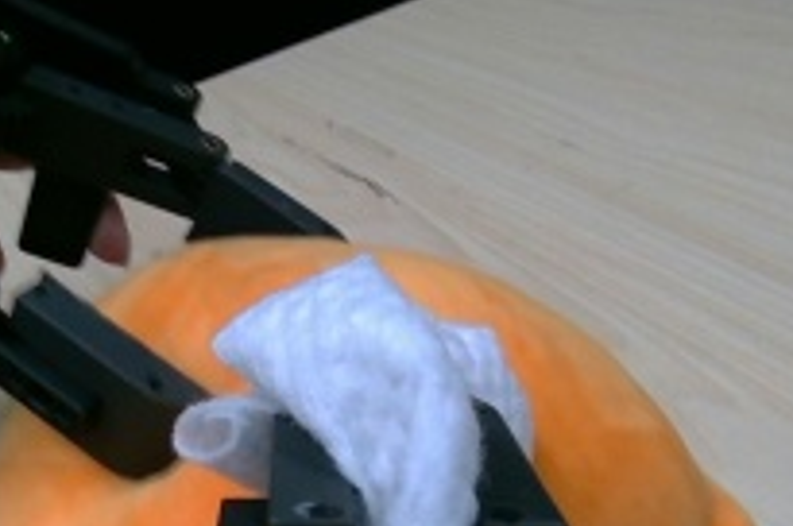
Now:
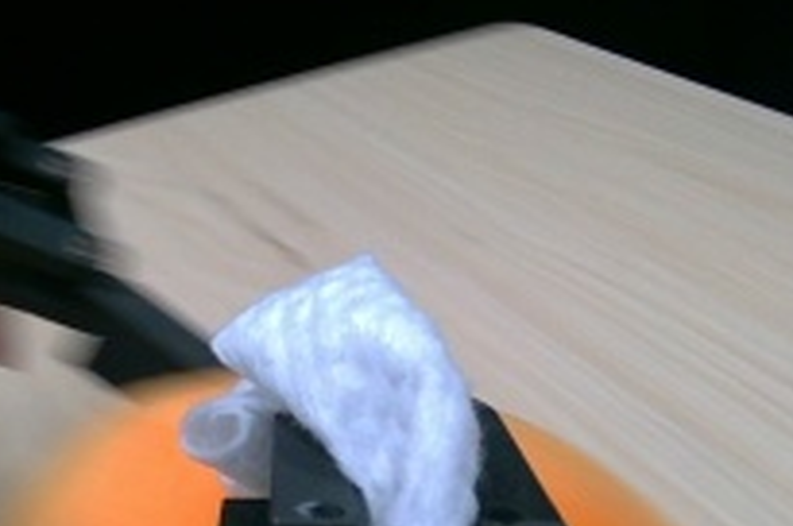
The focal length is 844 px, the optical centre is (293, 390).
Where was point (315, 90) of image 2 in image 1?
[385, 27]
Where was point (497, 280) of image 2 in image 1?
[607, 184]
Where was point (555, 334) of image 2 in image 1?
[683, 231]
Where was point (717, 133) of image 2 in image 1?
out of view
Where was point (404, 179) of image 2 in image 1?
[490, 98]
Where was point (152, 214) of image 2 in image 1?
hidden
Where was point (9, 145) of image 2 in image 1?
moved
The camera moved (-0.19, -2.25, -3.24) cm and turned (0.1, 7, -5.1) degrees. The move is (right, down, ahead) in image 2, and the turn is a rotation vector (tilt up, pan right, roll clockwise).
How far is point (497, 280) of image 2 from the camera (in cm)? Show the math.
Same point in image 1: (607, 184)
Lens distortion: small
Without the rotation = (607, 184) rotated by (-0.1, -7, 5.1) degrees = (510, 216)
Disparity in y = 216 - 280 = -64 px
Pixels from centre = 216 - 390 = -174 px
Depth = (focal length · move down - pixels from centre · move ahead) / disparity = (844 · (-2.25) - (-174) · (-3.24)) / (-64) = (-1899 - 563.76) / (-64) = -2462.76 / (-64) = 38.5 cm
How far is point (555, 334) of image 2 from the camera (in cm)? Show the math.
Same point in image 1: (683, 231)
Lens distortion: small
Without the rotation = (683, 231) rotated by (-0.1, -7, 5.1) degrees = (576, 269)
Disparity in y = 269 - 334 = -65 px
Pixels from centre = 269 - 390 = -121 px
Depth = (focal length · move down - pixels from centre · move ahead) / disparity = (844 · (-2.25) - (-121) · (-3.24)) / (-65) = (-1899 - 392.04) / (-65) = -2291.04 / (-65) = 35.2 cm
